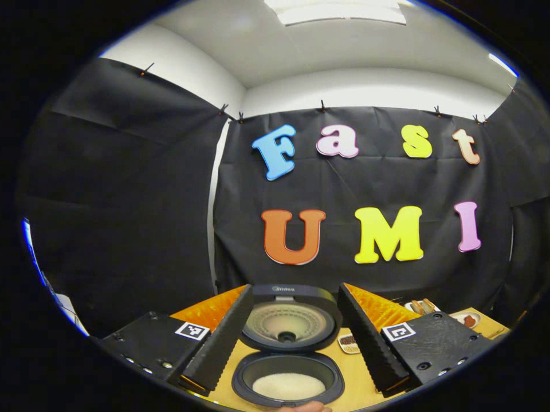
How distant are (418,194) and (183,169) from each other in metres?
1.14

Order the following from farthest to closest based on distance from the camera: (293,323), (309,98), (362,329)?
(309,98) → (293,323) → (362,329)

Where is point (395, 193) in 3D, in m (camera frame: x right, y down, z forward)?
(0.543, -0.067, 0.700)

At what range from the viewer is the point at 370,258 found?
68.6cm

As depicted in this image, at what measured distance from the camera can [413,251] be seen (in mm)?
616

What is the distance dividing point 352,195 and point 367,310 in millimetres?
760

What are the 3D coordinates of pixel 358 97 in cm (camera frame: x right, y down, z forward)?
(53.5, -86.3, 95.6)

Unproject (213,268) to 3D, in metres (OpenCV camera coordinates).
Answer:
(-0.343, 0.380, 0.907)

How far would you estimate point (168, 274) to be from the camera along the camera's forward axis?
0.70 meters

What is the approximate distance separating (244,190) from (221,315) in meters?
0.89

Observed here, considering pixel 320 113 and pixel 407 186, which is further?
pixel 320 113

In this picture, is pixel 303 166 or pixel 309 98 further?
pixel 309 98

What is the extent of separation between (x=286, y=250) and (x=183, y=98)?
1089 millimetres

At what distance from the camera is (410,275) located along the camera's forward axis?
1.943 ft

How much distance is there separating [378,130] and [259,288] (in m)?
0.96

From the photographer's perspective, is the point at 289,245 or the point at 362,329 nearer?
the point at 362,329

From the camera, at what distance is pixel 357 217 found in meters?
0.74

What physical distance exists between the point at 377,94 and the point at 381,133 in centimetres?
47.6

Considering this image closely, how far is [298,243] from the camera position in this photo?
0.80 m

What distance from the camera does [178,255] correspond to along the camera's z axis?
2.503 ft

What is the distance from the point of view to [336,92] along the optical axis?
1.06 meters

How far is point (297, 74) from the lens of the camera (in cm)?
138.1

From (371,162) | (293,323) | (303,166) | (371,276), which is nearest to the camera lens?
(293,323)
